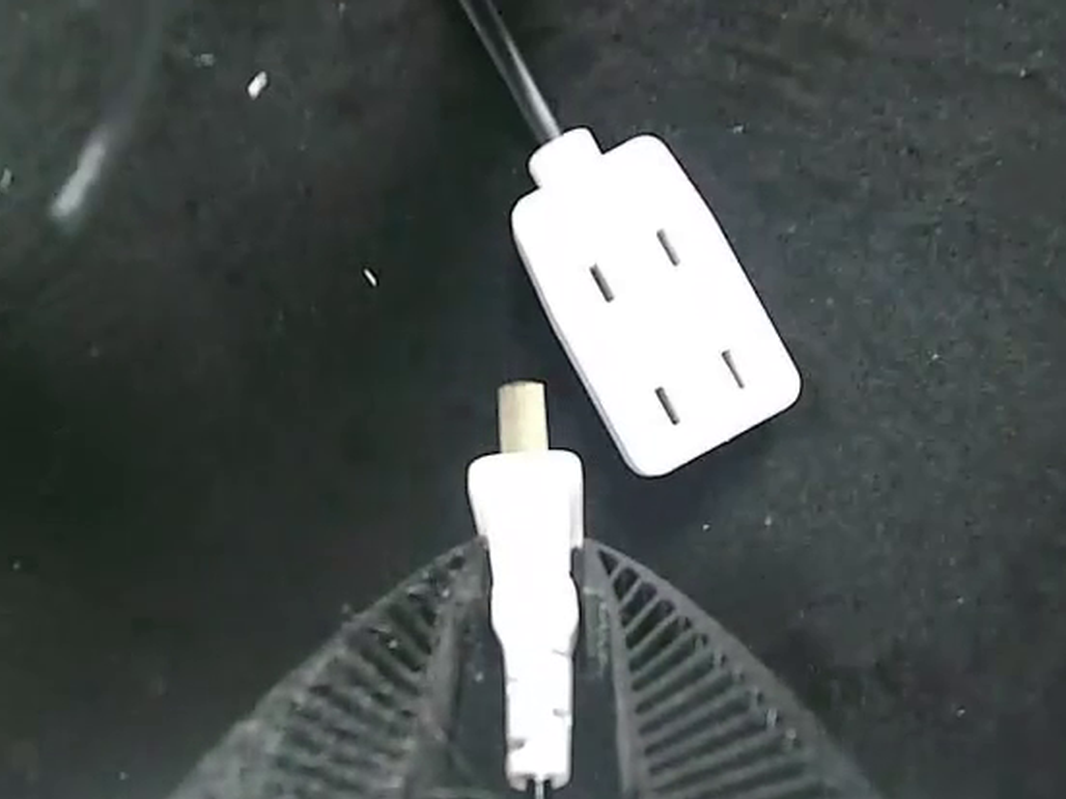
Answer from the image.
How far are the askew outlet socket at <651, 329> and the white plug at <528, 560> from each other (centimetres)?
That's roughly 4.0 cm.
How long is the askew outlet socket at <651, 329>, as best you can tell (centimetres)?
My estimate is 5.3 cm.
Could you tell me the width of the askew outlet socket at <651, 329> (centimetres)?
I'd say 2.9 cm.
